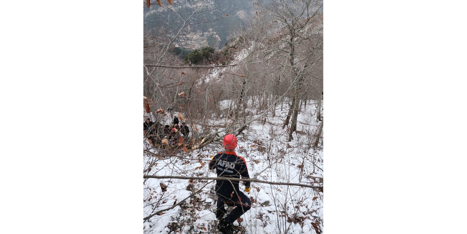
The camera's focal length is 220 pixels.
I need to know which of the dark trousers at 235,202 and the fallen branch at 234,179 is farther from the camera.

The dark trousers

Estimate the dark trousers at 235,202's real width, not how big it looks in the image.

44 centimetres

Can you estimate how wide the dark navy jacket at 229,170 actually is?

58 centimetres

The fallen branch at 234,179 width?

3 centimetres

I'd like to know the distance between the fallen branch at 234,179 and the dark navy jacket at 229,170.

85 centimetres

